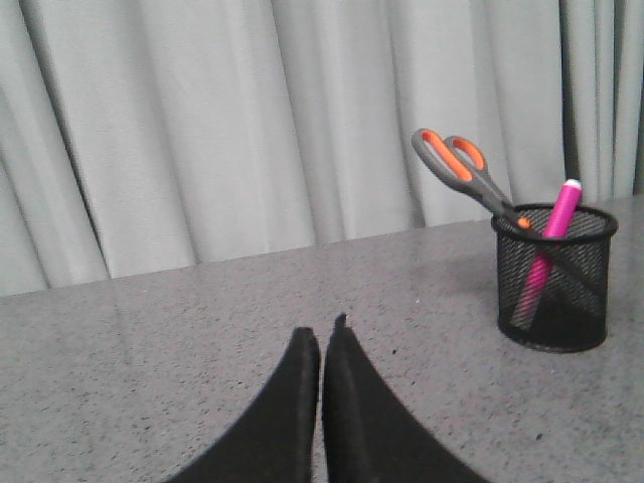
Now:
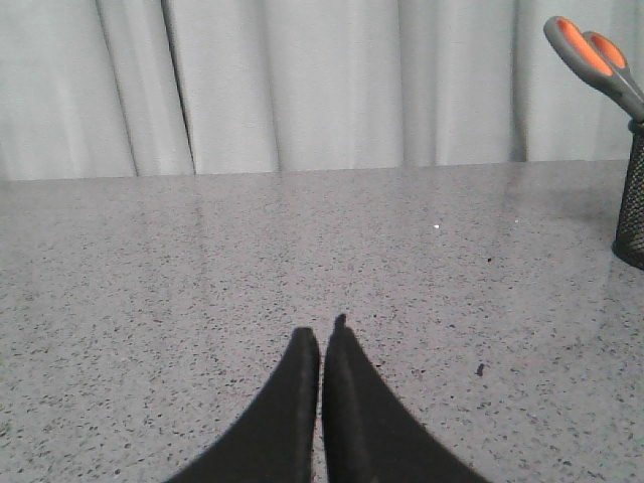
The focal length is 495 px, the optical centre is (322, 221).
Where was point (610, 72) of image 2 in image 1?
[470, 177]
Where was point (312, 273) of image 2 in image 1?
[232, 393]
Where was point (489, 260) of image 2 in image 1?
[394, 351]
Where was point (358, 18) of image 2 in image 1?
[255, 120]
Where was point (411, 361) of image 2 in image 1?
out of view
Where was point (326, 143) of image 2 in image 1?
[239, 231]
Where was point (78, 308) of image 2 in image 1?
out of view
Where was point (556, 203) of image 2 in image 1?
[451, 275]
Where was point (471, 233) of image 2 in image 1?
[378, 321]
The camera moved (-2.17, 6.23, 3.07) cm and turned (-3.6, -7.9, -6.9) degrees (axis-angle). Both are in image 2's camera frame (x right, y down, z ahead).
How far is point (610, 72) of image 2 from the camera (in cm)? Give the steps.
Match in image 1: (470, 177)
Lens distortion: small
Corrected for the turn = (470, 177) rotated by (3.6, 7.9, 6.9) degrees = (556, 166)
Disparity in y = 166 - 72 = 94 px
Pixels from centre = 166 - 221 = -55 px
Depth = (focal length * move down - pixels from centre * move ahead) / disparity = (495 * 6.23 - (-55) * 3.07) / 94 = (3083.85 - (-168.85)) / 94 = 3252.7 / 94 = 34.6 cm
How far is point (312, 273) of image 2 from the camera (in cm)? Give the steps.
Match in image 1: (232, 393)
Lens distortion: small
Corrected for the turn = (232, 393) rotated by (3.6, 7.9, 6.9) degrees = (285, 349)
Disparity in y = 349 - 273 = 76 px
Pixels from centre = 349 - 221 = 128 px
Depth = (focal length * move down - pixels from centre * move ahead) / disparity = (495 * 6.23 - 128 * 3.07) / 76 = (3083.85 - 392.96) / 76 = 2690.89 / 76 = 35.4 cm
